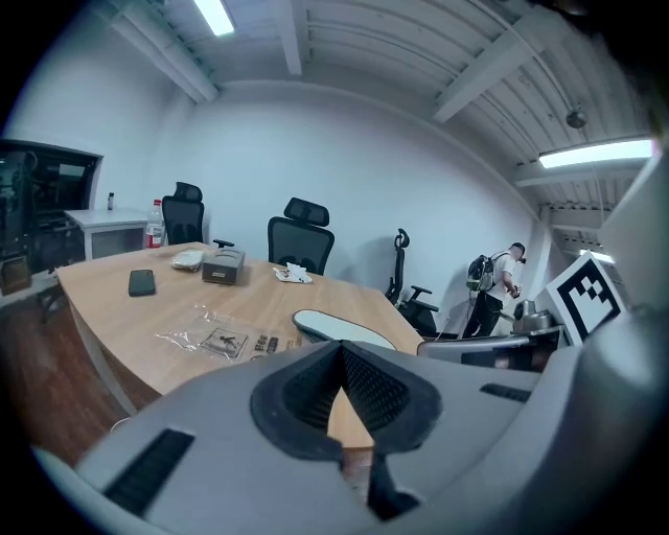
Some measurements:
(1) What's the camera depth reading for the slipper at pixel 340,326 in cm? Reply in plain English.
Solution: The depth is 38.0cm.
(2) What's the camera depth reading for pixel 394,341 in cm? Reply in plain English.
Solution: The depth is 43.1cm.
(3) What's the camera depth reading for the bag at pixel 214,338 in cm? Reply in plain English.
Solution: The depth is 25.1cm.
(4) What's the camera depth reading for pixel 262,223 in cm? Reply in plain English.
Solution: The depth is 155.1cm.
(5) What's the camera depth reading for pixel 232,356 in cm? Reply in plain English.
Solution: The depth is 22.9cm.
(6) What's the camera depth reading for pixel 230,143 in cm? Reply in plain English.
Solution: The depth is 132.3cm.
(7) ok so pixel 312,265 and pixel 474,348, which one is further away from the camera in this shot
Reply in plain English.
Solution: Pixel 312,265, by depth.
